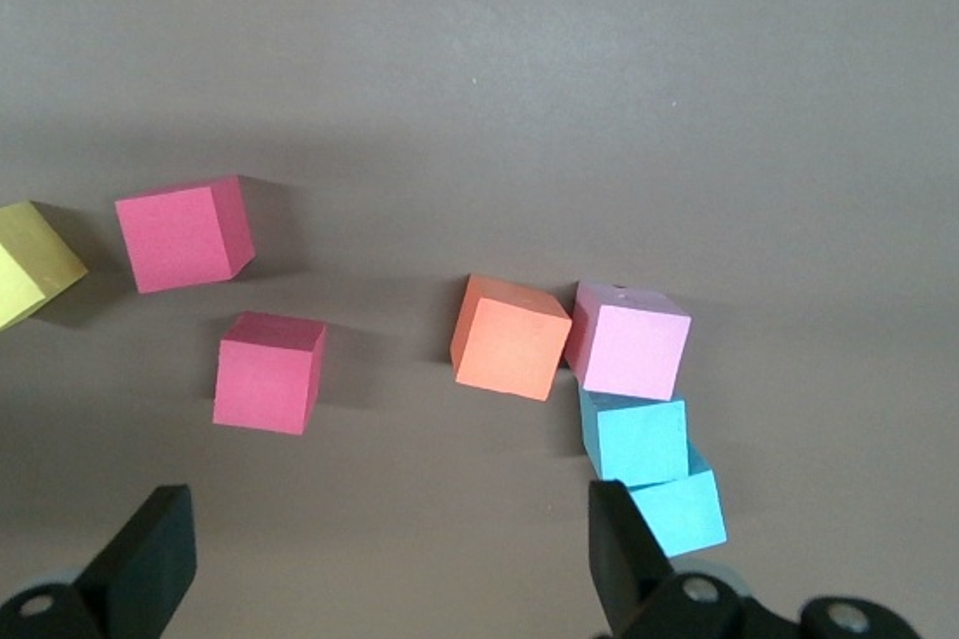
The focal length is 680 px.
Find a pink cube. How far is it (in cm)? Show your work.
Location: (186, 233)
Edge pixels: (127, 249), (247, 222)
Apparent span = √((247 - 127)² + (249 - 222)²) = 123 px
True span ≈ 7.8 cm
Distance from the camera = focal length × true span / apparent span = 680 × 7.8 / 123 = 43.1 cm
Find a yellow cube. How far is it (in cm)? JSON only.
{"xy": [2, 264], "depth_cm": 41.2}
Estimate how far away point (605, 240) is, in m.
0.476
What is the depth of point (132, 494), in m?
0.513
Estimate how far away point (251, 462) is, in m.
0.509
